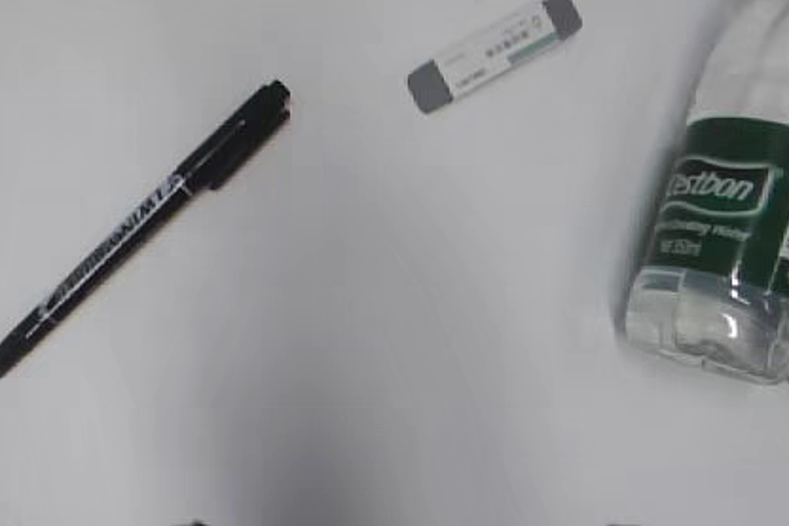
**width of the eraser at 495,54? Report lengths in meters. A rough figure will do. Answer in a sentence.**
To fit around the eraser at 495,54, the fingers should spread 0.02m.

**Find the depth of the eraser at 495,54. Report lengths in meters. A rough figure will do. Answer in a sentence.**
The camera is separated from the eraser at 495,54 by 0.33m.

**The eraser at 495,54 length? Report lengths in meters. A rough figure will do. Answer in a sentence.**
Physically, the eraser at 495,54 is about 0.07m in length.

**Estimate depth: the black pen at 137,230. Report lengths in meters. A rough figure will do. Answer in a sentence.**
Seen from the camera, the black pen at 137,230 lies at a depth of 0.32m.

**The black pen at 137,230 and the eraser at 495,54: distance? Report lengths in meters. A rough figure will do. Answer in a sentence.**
The 3D distance between the black pen at 137,230 and the eraser at 495,54 comes to 0.14m.

